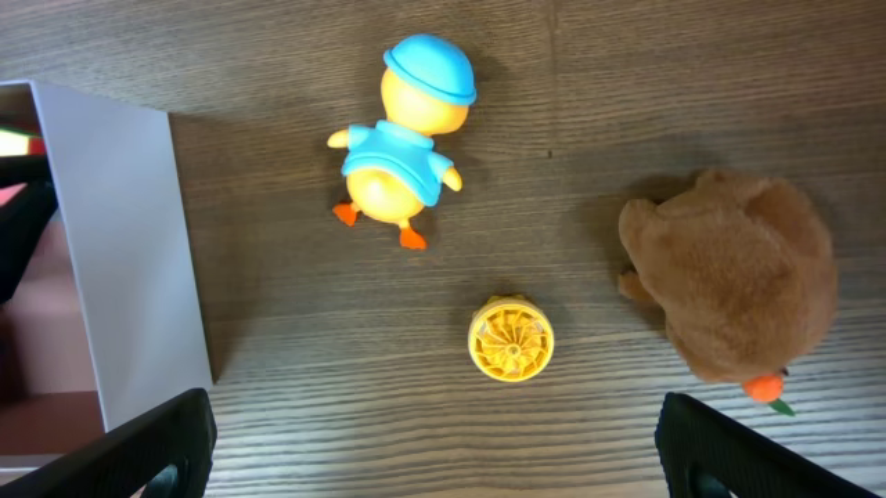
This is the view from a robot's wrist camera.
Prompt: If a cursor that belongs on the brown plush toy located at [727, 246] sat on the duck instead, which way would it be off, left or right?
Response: left

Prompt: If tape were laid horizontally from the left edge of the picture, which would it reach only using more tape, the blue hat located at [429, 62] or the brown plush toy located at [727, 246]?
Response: the brown plush toy

